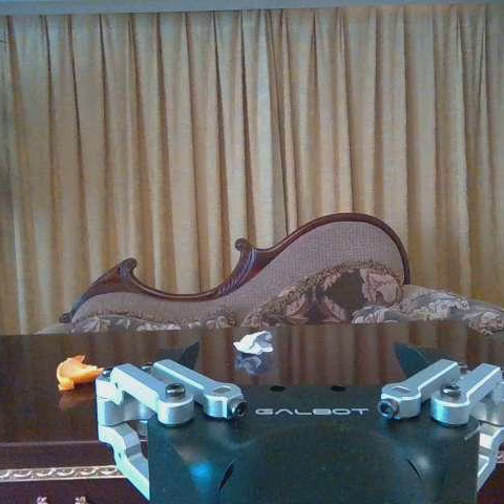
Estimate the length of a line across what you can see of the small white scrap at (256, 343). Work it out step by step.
Physical span: about 6.1 cm
Edges: (235, 348), (271, 340)
Span in the image = sqrt((271 - 235)^2 + (348 - 340)^2) = 37 px
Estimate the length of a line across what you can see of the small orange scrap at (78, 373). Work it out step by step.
Physical span: about 3.9 cm
Edges: (72, 357), (82, 383)
Span in the image = sqrt((82 - 72)^2 + (383 - 357)^2) = 28 px
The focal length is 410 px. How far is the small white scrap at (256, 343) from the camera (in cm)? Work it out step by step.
Distance = focal length * physical span / span in the image = 410 * 6.1 / 37 = 67.6 cm
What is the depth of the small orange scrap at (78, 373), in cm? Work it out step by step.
Distance = focal length * physical span / span in the image = 410 * 3.9 / 28 = 57.1 cm
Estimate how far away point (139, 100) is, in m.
2.484
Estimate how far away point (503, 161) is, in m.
2.557
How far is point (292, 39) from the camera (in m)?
2.497
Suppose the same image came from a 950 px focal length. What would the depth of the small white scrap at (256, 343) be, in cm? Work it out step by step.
Distance = focal length * physical span / span in the image = 950 * 6.1 / 37 = 156.6 cm
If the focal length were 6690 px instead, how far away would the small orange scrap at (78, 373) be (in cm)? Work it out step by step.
Distance = focal length * physical span / span in the image = 6690 * 3.9 / 28 = 931.8 cm
